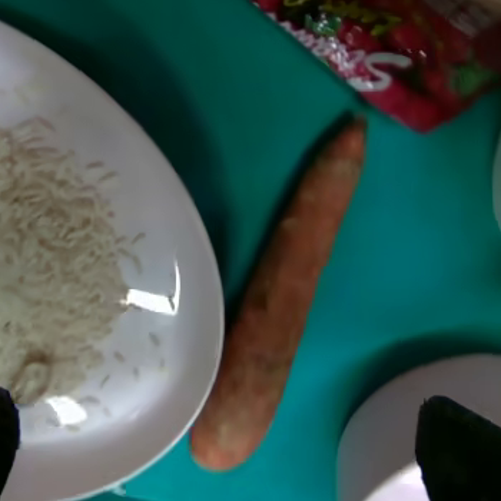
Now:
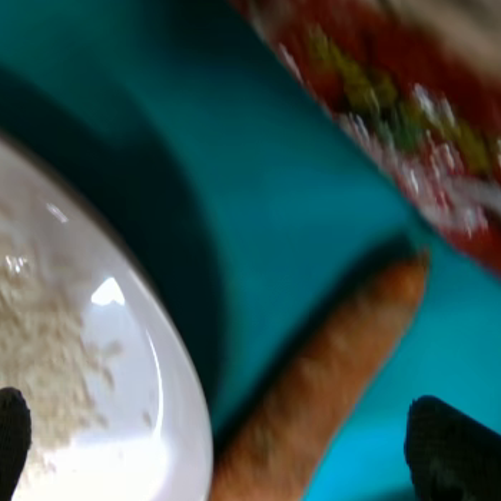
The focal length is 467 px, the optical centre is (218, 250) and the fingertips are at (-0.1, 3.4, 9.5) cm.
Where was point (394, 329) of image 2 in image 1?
[347, 180]
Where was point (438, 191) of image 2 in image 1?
[359, 65]
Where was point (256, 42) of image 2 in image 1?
out of view
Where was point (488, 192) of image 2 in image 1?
[389, 57]
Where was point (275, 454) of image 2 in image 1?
[272, 295]
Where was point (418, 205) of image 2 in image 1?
[349, 81]
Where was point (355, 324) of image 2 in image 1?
[318, 181]
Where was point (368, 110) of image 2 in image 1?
[300, 11]
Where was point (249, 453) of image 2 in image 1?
[252, 303]
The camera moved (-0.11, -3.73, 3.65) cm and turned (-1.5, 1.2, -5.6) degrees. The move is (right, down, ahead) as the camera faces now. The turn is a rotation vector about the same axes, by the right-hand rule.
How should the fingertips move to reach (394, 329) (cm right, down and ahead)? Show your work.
Same point in image 1: (347, 180)
Lens distortion: small
Without the rotation = (347, 180) rotated by (1.5, -1.2, 5.6) degrees = (344, 180)
Parallax in y = 180 - 329 = -149 px
Pixels from centre = 180 - 250 = -70 px
Depth = (focal length · move down - pixels from centre · move ahead) / parallax = (467 · (-3.73) - (-70) · 3.65) / (-149) = (-1741.91 - (-255.5)) / (-149) = -1486.41 / (-149) = 10.0 cm
Right of the camera = (x - centre x) · depth / focal length = (394 - 218) · 10.0 / 467 = 3.8 cm
Down from the camera = (y - centre y) · depth / focal length = (329 - 250) · 10.0 / 467 = 1.7 cm
Offset = (right, down, depth) - fingertips = (3.8, 1.7, 10.0) - (-0.1, 3.4, 9.5) = (3.9, -1.7, 0.5) cm
Would the fingertips close on that exact spot? maybe
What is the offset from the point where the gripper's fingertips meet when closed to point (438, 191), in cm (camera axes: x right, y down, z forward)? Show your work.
Same point in image 1: (359, 65)
Lens distortion: small
Without the rotation = (359, 65) rotated by (1.5, -1.2, 5.6) degrees = (368, 66)
Parallax in y = 66 - 191 = -125 px
Pixels from centre = 66 - 250 = -184 px
Depth = (focal length · move down - pixels from centre · move ahead) / parallax = (467 · (-3.73) - (-184) · 3.65) / (-125) = (-1741.91 - (-671.6)) / (-125) = -1070.31 / (-125) = 8.6 cm
Right of the camera = (x - centre x) · depth / focal length = (438 - 218) · 8.6 / 467 = 4.1 cm
Down from the camera = (y - centre y) · depth / focal length = (191 - 250) · 8.6 / 467 = -1.1 cm
Offset = (right, down, depth) - fingertips = (4.1, -1.1, 8.6) - (-0.1, 3.4, 9.5) = (4.2, -4.5, -0.9) cm
Would the fingertips close on that exact spot? no
